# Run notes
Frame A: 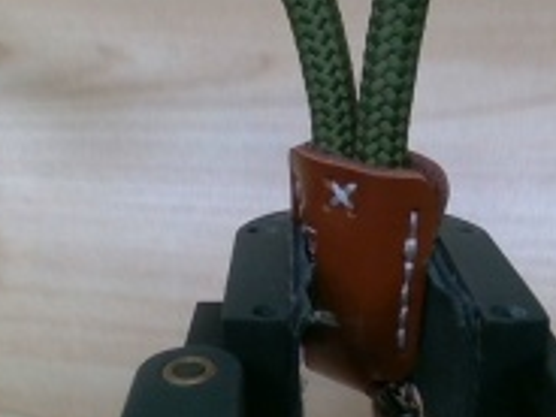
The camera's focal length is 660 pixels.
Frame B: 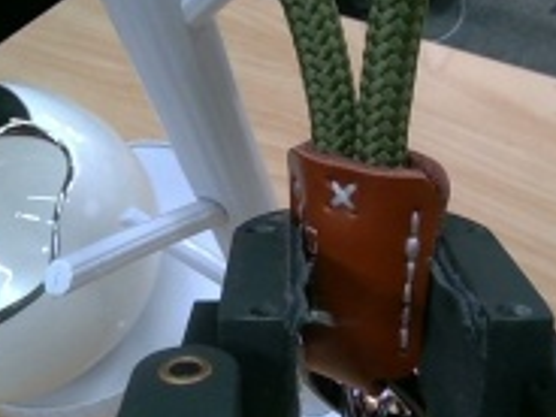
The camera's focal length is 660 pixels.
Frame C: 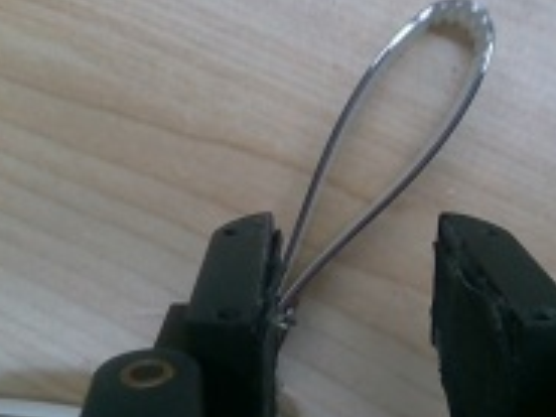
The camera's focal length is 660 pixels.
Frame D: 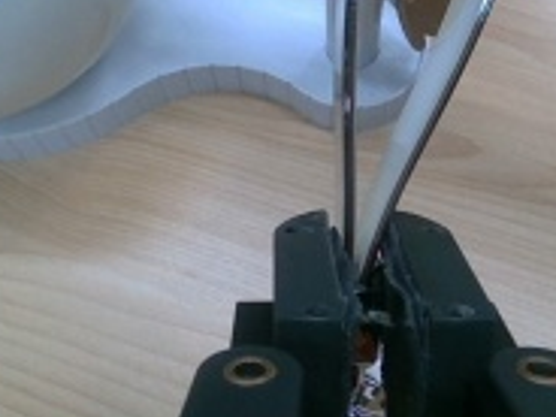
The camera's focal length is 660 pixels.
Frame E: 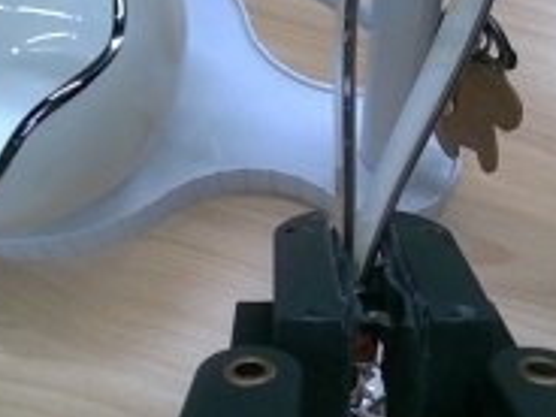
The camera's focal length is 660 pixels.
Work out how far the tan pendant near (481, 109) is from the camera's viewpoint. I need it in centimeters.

20.9 centimetres

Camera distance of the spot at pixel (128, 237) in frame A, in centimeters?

19.6 centimetres

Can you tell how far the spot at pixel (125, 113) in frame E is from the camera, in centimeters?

19.5 centimetres

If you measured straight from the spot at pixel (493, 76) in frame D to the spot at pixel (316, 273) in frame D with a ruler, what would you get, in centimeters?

19.6 centimetres

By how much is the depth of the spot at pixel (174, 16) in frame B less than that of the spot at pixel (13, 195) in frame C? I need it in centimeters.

2.9 centimetres

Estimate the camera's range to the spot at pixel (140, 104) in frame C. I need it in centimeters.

15.4 centimetres

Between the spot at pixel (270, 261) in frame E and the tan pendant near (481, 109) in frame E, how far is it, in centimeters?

9.4 centimetres

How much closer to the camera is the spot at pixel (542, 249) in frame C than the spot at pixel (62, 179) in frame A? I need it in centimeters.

5.8 centimetres

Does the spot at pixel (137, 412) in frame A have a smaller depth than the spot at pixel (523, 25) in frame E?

Yes

